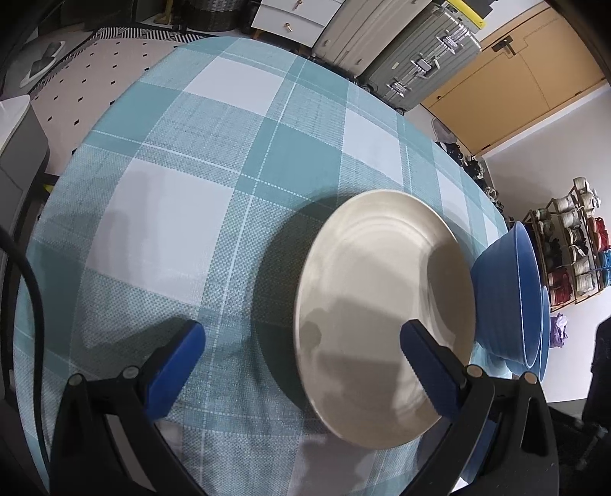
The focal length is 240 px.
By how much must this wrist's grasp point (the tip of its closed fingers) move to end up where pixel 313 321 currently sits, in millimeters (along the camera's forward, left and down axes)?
(8, -7, 7)

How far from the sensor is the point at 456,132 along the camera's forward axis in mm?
1533

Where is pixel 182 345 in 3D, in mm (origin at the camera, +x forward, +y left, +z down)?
(82, 49, 38)

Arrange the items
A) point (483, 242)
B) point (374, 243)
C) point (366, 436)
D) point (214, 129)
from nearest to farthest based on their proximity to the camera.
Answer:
point (366, 436), point (214, 129), point (374, 243), point (483, 242)

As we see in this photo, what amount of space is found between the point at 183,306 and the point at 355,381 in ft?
0.394

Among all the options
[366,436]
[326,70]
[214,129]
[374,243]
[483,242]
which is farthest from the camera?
[483,242]

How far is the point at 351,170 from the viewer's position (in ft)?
0.614

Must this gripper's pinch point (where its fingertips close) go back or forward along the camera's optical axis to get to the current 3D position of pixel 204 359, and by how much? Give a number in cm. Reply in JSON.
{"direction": "back", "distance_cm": 2.2}

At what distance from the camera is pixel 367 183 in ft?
0.628

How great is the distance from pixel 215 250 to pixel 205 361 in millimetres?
62

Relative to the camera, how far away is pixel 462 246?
24.8cm

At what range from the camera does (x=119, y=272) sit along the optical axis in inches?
3.87

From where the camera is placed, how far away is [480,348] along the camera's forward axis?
0.754ft

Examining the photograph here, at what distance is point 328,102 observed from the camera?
0.201 metres

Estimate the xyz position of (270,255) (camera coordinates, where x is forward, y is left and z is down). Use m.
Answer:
(0.139, 0.020, 0.001)

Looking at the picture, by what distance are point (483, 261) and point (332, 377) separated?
0.636 ft

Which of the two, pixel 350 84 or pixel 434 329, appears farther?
pixel 350 84

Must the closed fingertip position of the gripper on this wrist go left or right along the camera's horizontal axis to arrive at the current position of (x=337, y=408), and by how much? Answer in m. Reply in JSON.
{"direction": "right", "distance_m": 0.021}

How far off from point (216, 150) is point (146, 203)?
5.8 centimetres

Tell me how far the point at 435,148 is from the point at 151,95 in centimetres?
35.6

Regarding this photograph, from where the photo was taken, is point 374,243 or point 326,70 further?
point 326,70

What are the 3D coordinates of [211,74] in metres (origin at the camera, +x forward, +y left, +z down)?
(0.152, 0.081, -0.160)

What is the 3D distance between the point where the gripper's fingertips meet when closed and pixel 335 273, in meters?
0.039

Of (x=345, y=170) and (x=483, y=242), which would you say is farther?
(x=483, y=242)

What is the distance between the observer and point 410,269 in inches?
7.45

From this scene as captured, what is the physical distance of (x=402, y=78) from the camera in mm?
878

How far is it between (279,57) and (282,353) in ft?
0.943
